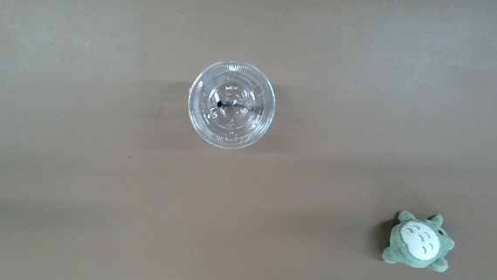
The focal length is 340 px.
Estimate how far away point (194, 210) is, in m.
0.56
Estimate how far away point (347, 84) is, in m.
0.51
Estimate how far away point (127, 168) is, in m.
0.54
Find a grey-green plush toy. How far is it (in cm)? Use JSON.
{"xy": [419, 244], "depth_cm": 51.8}
